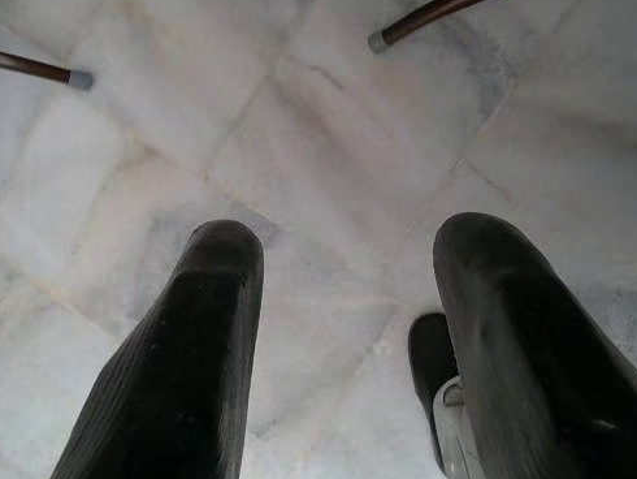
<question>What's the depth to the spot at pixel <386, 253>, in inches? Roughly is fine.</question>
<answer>The camera is 27 inches from the spot at pixel <386, 253>.</answer>
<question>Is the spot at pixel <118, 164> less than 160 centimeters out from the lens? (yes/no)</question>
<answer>Yes</answer>
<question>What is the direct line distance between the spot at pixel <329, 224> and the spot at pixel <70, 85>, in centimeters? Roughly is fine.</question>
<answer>Just about 43 centimeters.</answer>
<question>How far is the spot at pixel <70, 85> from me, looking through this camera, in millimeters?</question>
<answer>Roughly 761 millimeters.</answer>
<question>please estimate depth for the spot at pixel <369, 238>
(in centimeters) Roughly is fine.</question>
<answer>Roughly 68 centimeters from the viewpoint.</answer>
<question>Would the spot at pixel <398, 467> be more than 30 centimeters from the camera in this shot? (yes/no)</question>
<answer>Yes</answer>
